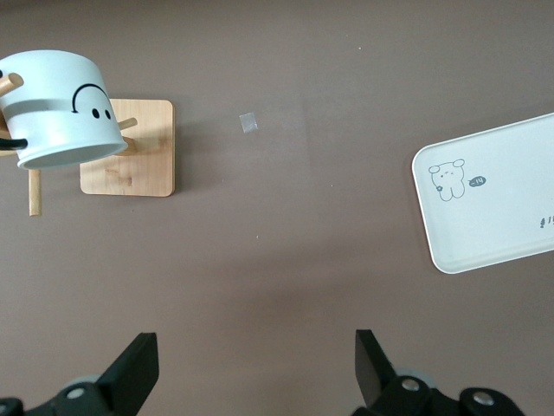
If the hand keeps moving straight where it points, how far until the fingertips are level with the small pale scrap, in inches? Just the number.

16

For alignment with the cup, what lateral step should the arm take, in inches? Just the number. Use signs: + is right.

-7

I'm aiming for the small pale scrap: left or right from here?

left

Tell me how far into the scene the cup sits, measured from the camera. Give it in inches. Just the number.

11

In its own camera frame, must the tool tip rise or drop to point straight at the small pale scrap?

up

